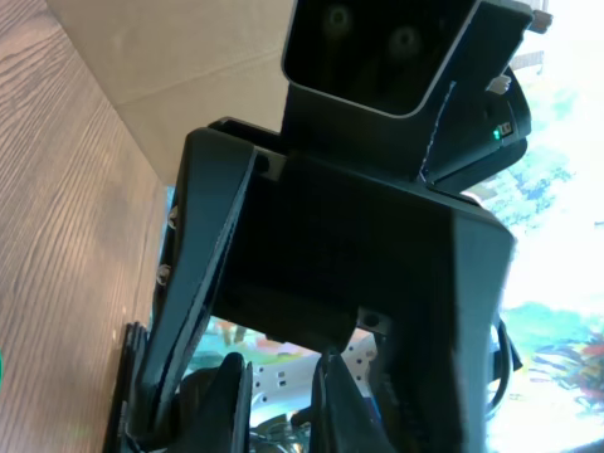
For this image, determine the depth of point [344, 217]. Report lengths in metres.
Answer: 0.130 metres
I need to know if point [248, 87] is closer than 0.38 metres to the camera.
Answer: Nope
